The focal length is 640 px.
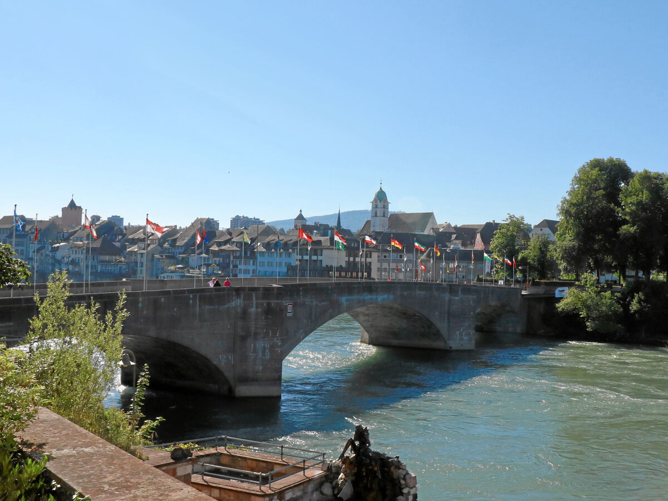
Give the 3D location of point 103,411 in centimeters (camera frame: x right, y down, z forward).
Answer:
(-422, 294, 1172)

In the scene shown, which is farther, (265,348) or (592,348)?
(592,348)

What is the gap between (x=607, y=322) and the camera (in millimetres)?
62000

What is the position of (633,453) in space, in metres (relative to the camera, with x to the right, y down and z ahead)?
(11.90, 8.07, 25.50)

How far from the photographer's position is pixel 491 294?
2466 inches

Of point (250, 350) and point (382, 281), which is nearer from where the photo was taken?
point (250, 350)

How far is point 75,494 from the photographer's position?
5.81 m

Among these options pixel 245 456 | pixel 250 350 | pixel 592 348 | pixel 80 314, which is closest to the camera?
pixel 80 314

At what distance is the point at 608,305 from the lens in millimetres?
62625

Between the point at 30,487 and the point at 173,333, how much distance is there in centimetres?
2427

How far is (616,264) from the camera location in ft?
225

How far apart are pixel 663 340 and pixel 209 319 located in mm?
47767

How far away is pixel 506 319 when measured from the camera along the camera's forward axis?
69.5 metres

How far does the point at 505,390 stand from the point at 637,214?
34465 millimetres

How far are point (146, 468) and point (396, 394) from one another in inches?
1203

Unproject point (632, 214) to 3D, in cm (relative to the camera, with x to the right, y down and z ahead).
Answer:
(2954, -361, 6341)

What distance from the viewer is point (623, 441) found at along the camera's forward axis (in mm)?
27078

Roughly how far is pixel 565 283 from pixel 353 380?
45.8 meters

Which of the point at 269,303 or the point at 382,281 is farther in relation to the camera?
the point at 382,281

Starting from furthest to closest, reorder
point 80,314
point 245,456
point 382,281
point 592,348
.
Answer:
point 592,348 > point 382,281 > point 245,456 > point 80,314

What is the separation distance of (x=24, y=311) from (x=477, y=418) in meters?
20.3

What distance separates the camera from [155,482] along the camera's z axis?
6.14 metres

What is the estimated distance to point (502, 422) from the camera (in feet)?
97.3
